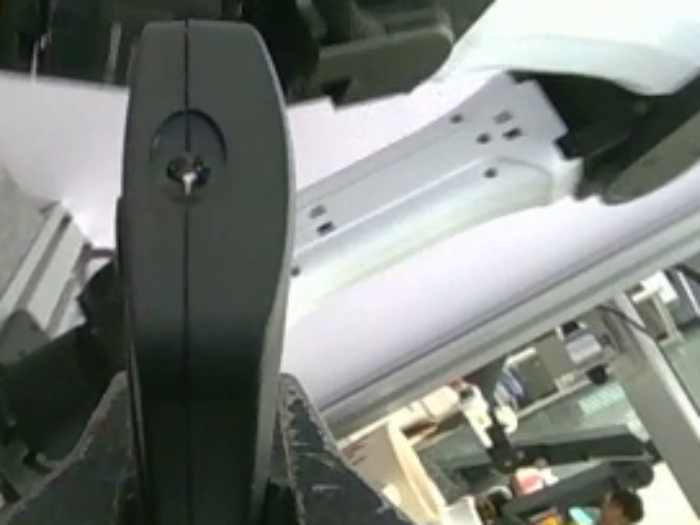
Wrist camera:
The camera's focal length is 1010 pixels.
the depth at the spot at x=250, y=186? Tell me briefly.
Answer:
7.8 centimeters.
the depth at the spot at x=173, y=232? Tell me briefly.
Answer:
7.7 centimeters.
the depth at the spot at x=70, y=191? Tell me briefly.
Answer:
82.4 centimeters.
the depth at the spot at x=52, y=165? Tell me briefly.
Answer:
81.0 centimeters.
the depth at the spot at x=585, y=503? Tell me briefly.
Answer:
156.6 centimeters.
